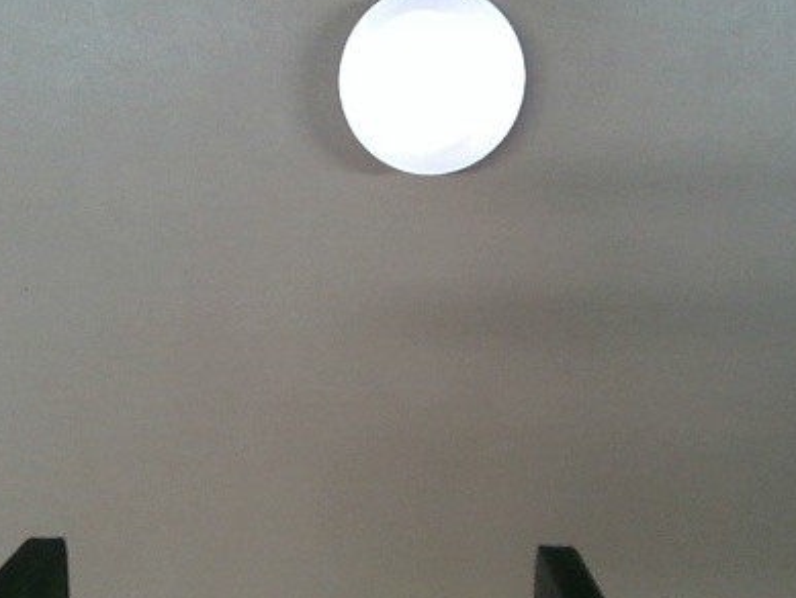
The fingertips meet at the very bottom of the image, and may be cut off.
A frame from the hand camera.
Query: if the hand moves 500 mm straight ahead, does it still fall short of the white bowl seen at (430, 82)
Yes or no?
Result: no
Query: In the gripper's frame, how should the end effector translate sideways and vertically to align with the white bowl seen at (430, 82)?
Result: 63 mm right, 171 mm up
